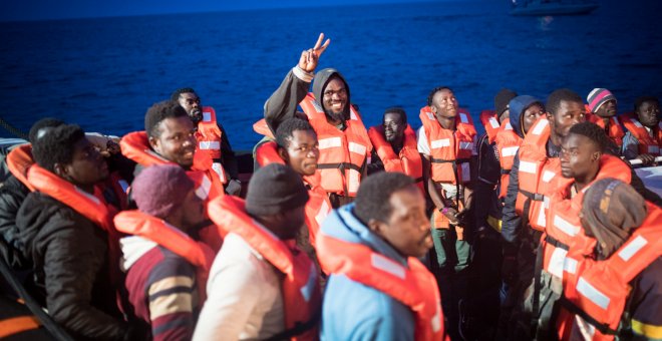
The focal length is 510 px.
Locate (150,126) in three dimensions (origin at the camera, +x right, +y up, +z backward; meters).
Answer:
(-0.87, 0.21, -2.44)

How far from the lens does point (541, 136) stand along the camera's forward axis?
3.11m

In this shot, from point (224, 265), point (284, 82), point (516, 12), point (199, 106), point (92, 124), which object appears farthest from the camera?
point (516, 12)

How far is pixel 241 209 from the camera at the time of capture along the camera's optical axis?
69.0 inches

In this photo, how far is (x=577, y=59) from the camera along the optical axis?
32688 millimetres

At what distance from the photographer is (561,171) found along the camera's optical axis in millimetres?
2650

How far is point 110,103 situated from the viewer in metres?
23.0

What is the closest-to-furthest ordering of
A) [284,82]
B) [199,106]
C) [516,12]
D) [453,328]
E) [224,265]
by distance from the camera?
1. [224,265]
2. [284,82]
3. [453,328]
4. [199,106]
5. [516,12]

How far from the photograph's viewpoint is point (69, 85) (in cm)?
2639

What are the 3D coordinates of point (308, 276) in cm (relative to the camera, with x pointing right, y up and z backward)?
(-7, -35, -168)

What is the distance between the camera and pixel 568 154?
246 cm

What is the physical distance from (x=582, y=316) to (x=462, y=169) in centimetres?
200

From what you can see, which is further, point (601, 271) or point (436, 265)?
point (436, 265)

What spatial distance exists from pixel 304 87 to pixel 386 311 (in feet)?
5.91

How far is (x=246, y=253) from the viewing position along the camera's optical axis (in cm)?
160

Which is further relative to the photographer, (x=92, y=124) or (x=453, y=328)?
(x=92, y=124)

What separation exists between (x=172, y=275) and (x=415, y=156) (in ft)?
7.75

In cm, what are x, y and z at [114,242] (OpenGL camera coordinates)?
(-87, -29, -204)

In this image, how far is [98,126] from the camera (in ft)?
62.5

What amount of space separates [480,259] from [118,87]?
25981mm

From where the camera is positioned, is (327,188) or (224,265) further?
(327,188)

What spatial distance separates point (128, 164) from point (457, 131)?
2.48m

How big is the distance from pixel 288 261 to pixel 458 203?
8.54 feet
